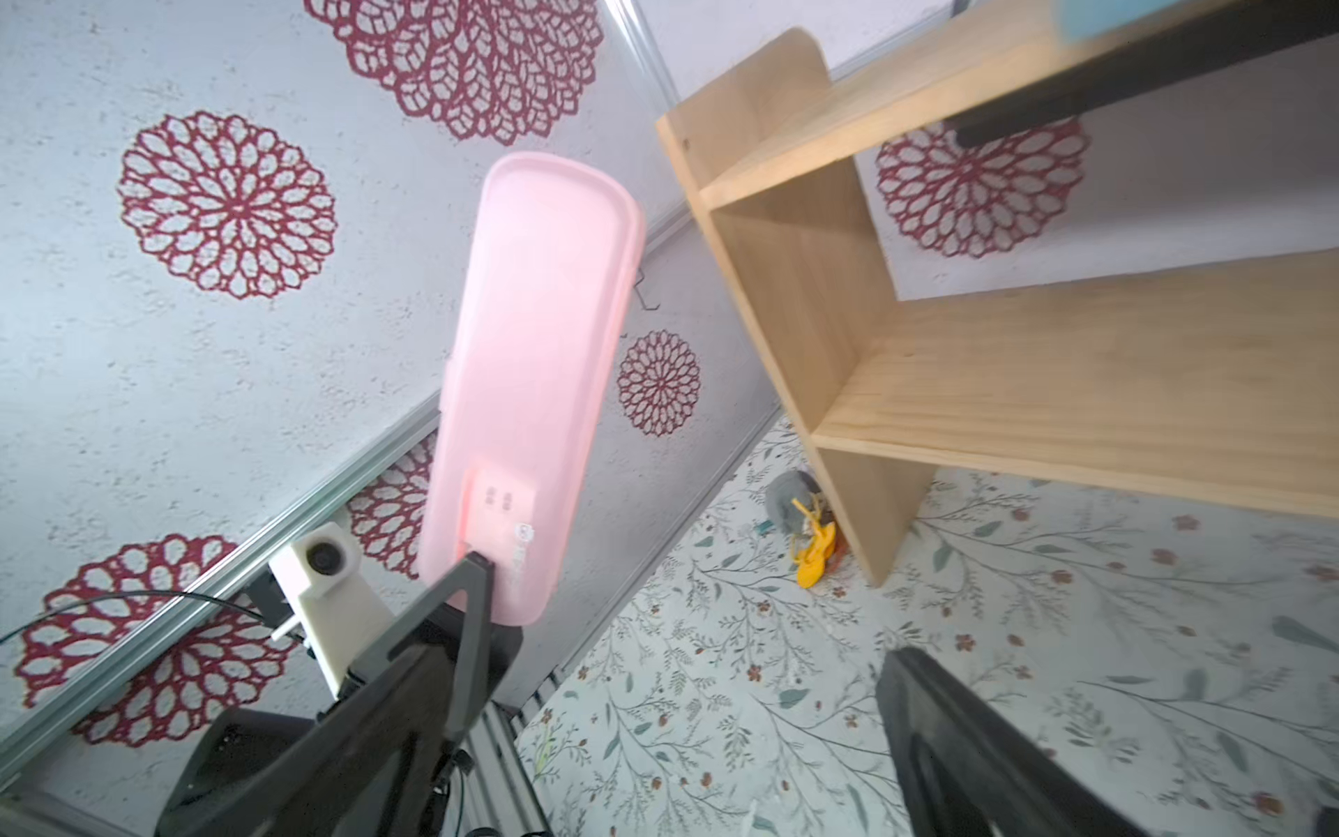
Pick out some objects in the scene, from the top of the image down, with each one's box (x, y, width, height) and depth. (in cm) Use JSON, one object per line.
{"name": "wooden shelf", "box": [812, 250, 527, 266], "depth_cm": 26.7}
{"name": "gray object", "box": [764, 470, 57, 66], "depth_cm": 59.4}
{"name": "yellow toy", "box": [791, 494, 45, 95], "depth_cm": 56.7}

